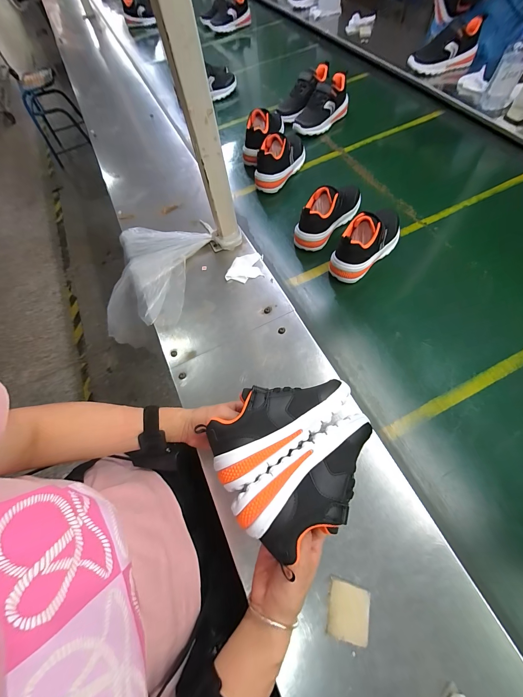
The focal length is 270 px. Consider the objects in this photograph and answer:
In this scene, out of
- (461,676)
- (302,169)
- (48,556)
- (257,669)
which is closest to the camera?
(48,556)

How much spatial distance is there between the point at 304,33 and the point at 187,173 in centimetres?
126.2

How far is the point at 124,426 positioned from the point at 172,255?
414mm

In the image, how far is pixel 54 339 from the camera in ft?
5.042

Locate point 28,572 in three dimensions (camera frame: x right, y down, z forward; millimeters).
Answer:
(-167, 161, 193)

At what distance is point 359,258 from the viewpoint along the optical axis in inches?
21.77

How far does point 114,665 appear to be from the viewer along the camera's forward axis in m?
0.210

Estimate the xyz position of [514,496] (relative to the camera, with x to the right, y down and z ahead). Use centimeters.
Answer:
(37.0, 21.6, 39.3)

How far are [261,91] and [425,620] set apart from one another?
1.600 metres

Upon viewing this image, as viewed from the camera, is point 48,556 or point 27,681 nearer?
point 27,681

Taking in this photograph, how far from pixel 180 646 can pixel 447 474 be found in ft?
1.373

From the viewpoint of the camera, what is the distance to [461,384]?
471mm

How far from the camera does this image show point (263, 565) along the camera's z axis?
0.342 metres

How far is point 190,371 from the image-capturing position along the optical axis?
1.669 feet

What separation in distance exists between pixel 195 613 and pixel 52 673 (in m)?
0.198

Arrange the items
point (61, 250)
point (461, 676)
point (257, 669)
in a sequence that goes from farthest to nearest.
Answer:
point (61, 250)
point (461, 676)
point (257, 669)

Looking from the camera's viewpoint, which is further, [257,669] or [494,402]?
[494,402]

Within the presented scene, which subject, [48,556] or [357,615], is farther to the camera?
[357,615]

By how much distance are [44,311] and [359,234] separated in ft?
6.199

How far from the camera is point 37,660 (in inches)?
6.88

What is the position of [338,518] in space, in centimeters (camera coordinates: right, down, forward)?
(8.7, 19.3, 30.6)

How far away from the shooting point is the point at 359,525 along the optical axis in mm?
376

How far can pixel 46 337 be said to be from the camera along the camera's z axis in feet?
5.080
